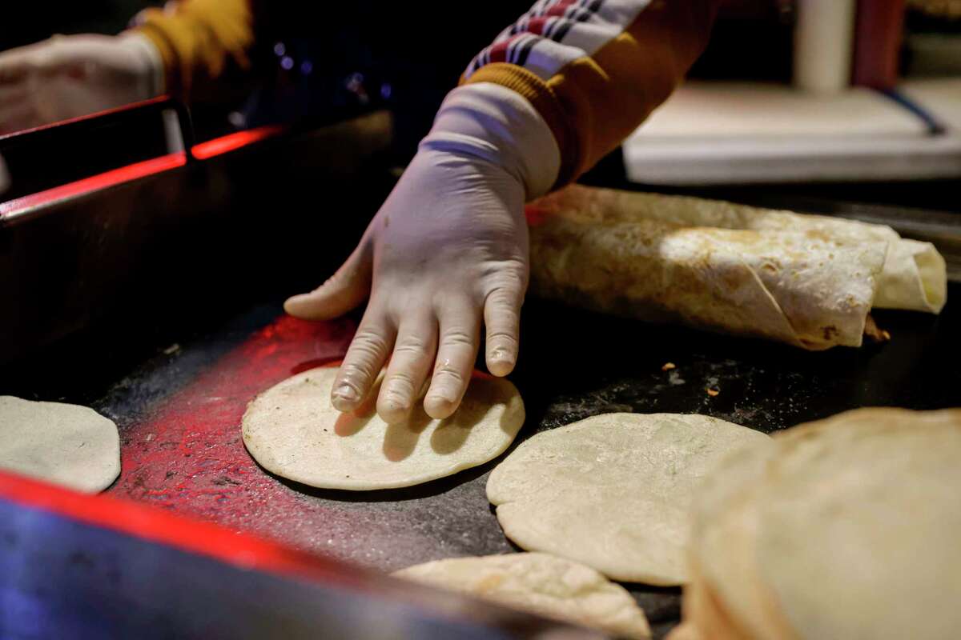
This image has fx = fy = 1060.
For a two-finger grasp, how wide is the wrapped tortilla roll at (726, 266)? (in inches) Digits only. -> 2.9
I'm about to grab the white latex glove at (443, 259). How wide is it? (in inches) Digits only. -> 3.8
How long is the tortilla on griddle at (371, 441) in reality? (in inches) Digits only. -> 5.6
